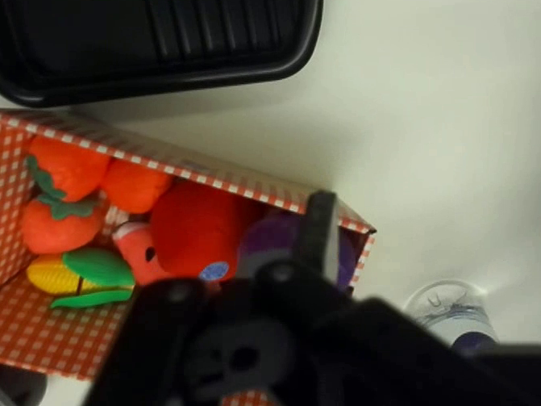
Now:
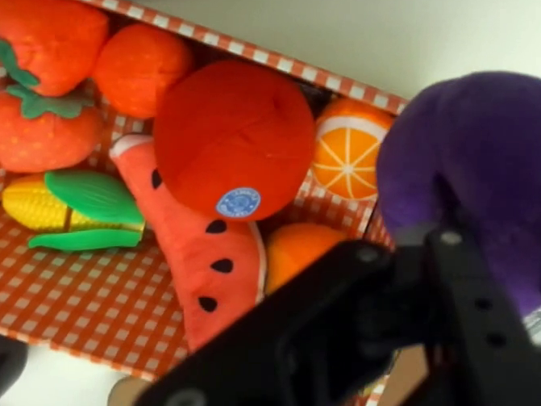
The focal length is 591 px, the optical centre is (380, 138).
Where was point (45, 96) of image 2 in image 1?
[67, 202]
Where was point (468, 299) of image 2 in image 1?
on the gripper
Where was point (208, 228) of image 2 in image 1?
hidden
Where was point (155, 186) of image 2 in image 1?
[148, 260]
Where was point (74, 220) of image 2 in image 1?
[84, 286]
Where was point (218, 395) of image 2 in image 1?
on the gripper
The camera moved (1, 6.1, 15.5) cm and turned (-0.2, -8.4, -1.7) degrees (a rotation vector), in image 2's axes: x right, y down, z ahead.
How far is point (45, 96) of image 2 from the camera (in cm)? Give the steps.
In image 1: (67, 202)
Lens distortion: small
Without the rotation = (67, 202) rotated by (0.2, 8.4, 1.7) degrees = (169, 188)
Shift in x = 169 - 45 = 124 px
Pixels from centre = 169 - 380 = -211 px
Depth = (focal length × move right - pixels from centre × move ahead) / shift = (591 × 1 - (-211) × 15.5) / 124 = (591 - (-3270.5)) / 124 = 3861.5 / 124 = 31.1 cm
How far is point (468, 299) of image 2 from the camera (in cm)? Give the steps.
In image 1: it moves with the camera, so can't triangulate
Depth by eye ≈ 9.9 cm
